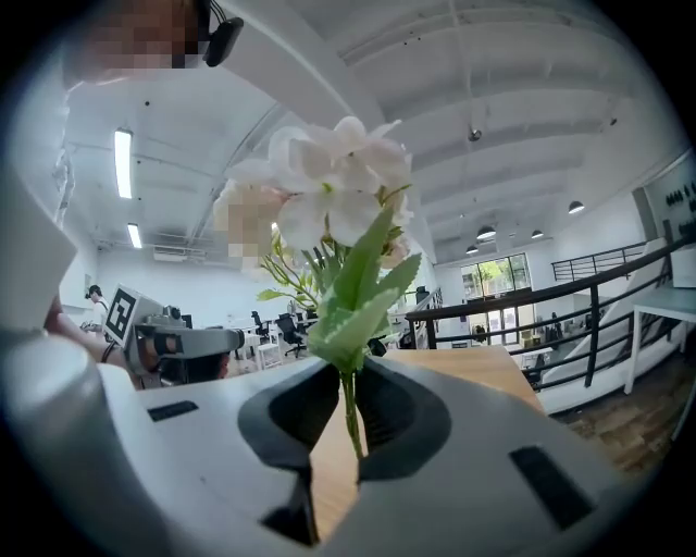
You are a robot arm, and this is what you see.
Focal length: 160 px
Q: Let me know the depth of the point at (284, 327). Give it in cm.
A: Somewhere near 381.6 centimeters.
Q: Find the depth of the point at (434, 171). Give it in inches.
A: I'd say 125.5 inches.
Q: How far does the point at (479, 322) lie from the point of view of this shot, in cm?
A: Maybe 642.9 centimeters.
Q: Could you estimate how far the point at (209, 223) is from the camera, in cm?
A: 325.9 centimeters from the camera.
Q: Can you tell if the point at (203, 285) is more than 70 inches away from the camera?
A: Yes
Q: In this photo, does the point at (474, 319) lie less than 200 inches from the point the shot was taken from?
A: No
